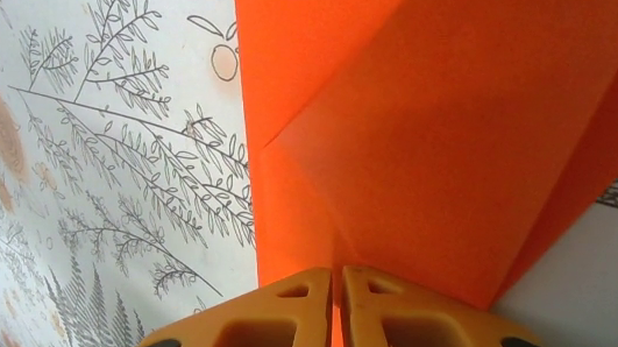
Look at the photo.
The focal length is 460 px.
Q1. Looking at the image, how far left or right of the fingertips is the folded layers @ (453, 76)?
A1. right by 1.6 cm

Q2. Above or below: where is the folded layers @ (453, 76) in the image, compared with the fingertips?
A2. above

